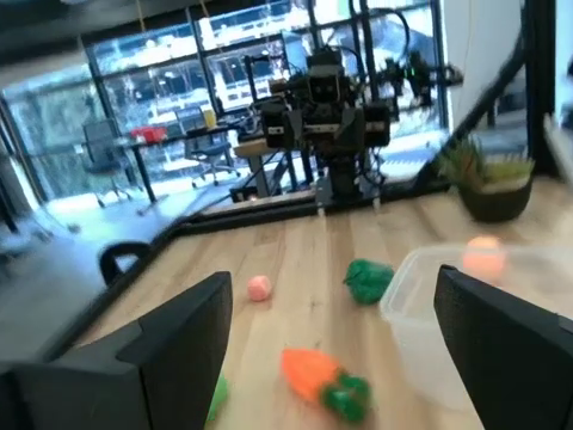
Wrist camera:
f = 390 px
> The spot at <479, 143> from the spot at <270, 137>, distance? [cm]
~31.8 cm
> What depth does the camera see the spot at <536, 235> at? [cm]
~50.2 cm
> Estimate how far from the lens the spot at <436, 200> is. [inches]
~27.4 in
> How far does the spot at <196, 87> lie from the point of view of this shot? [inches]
~152.3 in
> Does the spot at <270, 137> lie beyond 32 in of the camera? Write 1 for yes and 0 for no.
0
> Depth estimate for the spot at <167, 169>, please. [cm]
~403.9 cm
